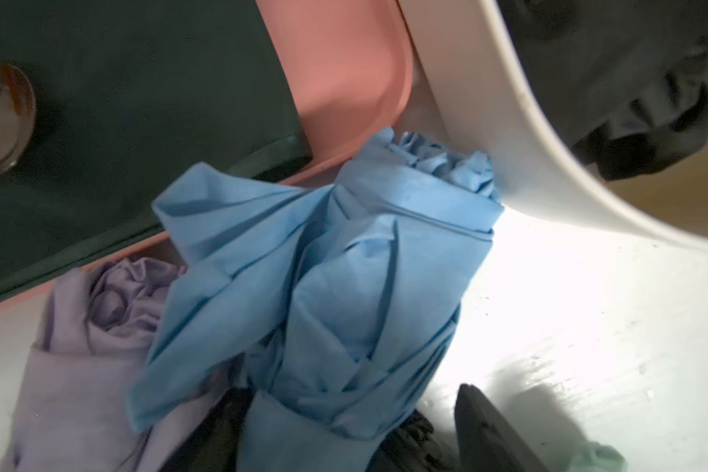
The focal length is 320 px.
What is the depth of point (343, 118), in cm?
13.7
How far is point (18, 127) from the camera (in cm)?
12.3
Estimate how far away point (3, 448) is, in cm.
14.5
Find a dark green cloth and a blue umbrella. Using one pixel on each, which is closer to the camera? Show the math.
Dark green cloth: at (133, 30), depth ≈ 13.1 cm
Blue umbrella: at (324, 282), depth ≈ 7.6 cm
Depths: 7.6 < 13.1
Answer: blue umbrella
